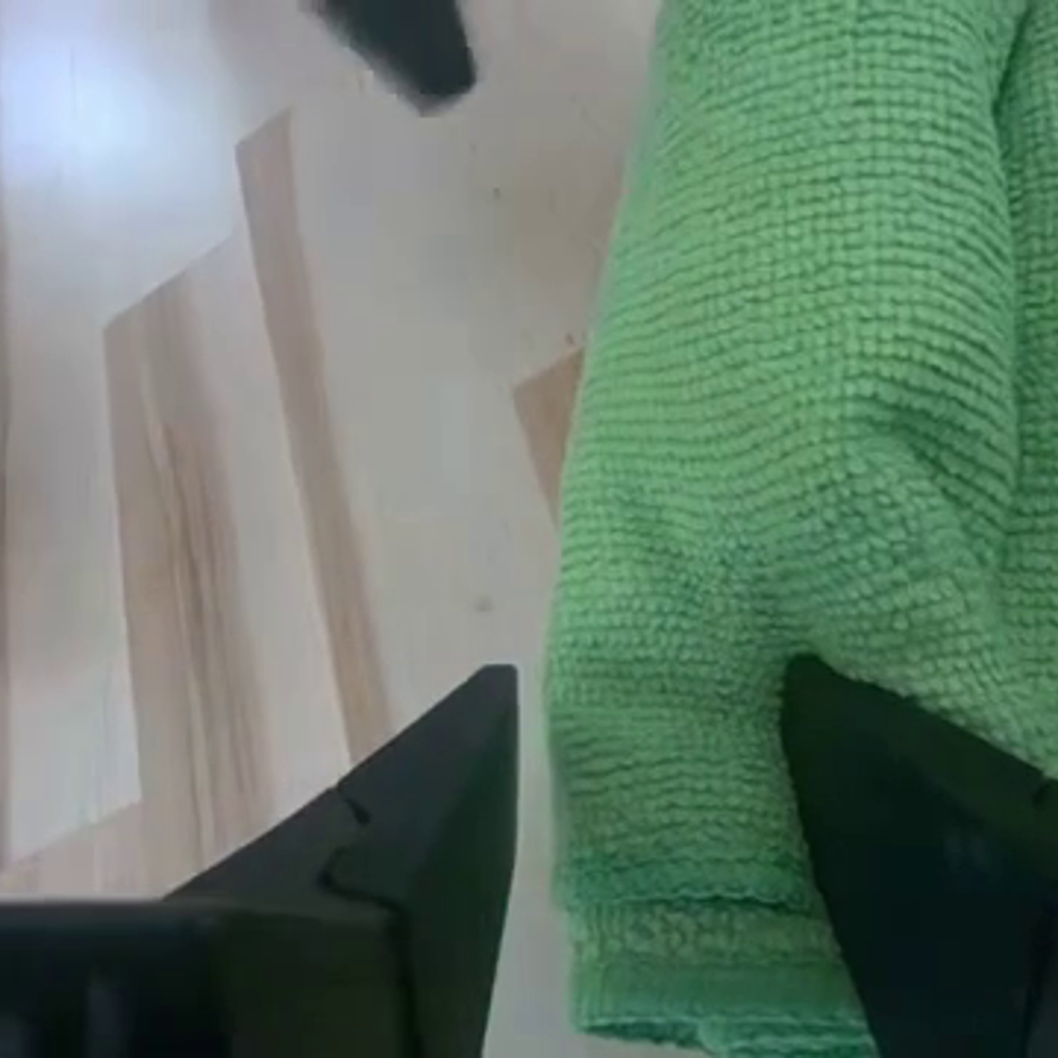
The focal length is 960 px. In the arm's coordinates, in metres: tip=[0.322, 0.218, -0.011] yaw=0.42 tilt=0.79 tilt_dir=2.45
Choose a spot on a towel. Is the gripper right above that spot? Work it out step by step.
Towel: pixel (650, 883)
Going straight down, the gripper lands at: (662, 697)
Error right in the image ≈ -0.003 m
Error up in the image ≈ -0.021 m
Image right, in the arm's axes = (cos(yaw), sin(yaw)) = (cos(0.42), sin(0.42)) = (0.913, 0.408)
Image up, in the arm's axes = (-sin(yaw), cos(yaw)) = (-0.408, 0.913)
Move = error right · image right + error up · image up = -0.003 · (0.913, 0.408) + (-0.021) · (-0.408, 0.913) = (0.006, -0.020) m
Goal = tip + move = (0.322, 0.218) + (0.006, -0.020) = (0.328, 0.198) m
Distance to move = √(0.006² + (-0.020)²) = 0.021 m
Lined up (within 0.02 m)? 0.021 ≥ 0.02, so no
